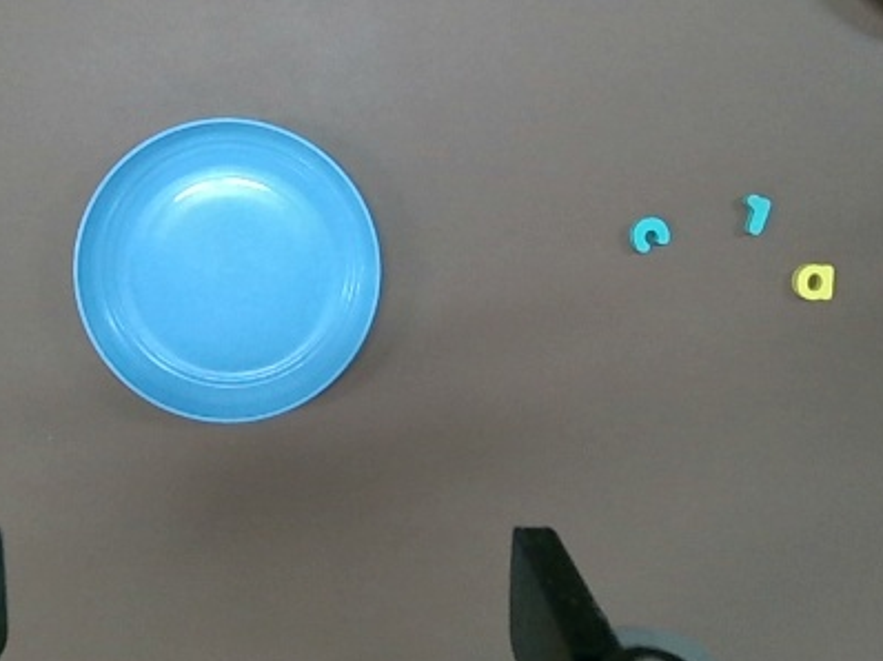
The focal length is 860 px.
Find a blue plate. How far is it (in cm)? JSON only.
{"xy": [227, 265], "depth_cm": 57.5}
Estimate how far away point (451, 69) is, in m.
0.575
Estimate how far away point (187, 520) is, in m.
0.590
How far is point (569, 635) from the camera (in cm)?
11.5
